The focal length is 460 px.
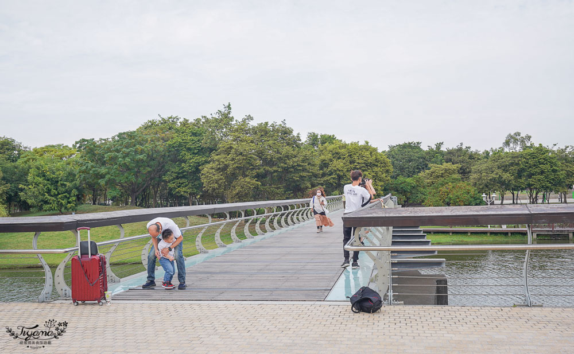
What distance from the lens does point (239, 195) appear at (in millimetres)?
41438

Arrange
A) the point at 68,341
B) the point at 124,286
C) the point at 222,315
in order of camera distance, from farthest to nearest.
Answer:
the point at 124,286 > the point at 222,315 > the point at 68,341

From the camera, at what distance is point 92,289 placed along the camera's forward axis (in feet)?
19.2

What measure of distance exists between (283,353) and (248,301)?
2.08m

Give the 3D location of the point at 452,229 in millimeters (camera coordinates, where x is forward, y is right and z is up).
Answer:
(48250, 17459, -5567)

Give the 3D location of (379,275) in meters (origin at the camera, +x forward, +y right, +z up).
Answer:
(5.61, 1.14, -1.20)

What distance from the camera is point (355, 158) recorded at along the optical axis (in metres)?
57.2

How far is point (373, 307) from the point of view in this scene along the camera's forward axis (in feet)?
16.6

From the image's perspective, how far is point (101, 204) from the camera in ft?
223

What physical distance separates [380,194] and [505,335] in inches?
2108

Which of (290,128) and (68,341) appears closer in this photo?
(68,341)

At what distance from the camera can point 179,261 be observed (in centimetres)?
686

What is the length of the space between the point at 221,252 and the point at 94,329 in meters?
5.76

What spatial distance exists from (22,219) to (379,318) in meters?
4.86

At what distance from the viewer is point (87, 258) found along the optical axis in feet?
19.0

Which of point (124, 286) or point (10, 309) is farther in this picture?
point (124, 286)

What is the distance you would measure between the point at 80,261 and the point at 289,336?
9.81 feet

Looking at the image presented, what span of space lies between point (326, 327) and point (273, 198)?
129ft

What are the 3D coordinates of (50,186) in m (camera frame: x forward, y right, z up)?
(52.44, -27.06, -1.12)

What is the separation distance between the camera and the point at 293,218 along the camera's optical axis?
68.0ft

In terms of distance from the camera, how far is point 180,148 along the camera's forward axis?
180ft

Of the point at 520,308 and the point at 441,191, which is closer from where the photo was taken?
the point at 520,308

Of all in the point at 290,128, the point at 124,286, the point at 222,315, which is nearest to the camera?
the point at 222,315
